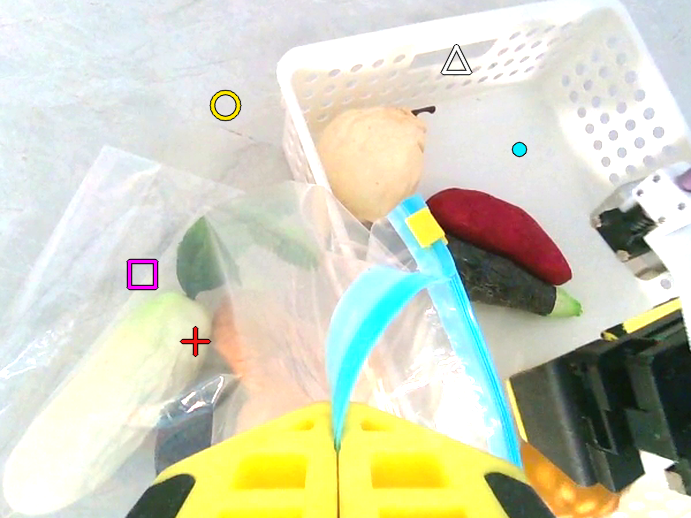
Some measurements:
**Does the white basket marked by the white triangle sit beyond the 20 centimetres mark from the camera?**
Yep.

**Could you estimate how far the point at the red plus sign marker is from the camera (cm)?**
Looks like 23.9 centimetres.

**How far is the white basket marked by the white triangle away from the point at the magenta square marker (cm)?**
That's roughly 26.9 centimetres.

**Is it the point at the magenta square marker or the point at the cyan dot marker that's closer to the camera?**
The point at the magenta square marker is closest.

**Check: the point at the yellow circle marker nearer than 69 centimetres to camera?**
Yep.

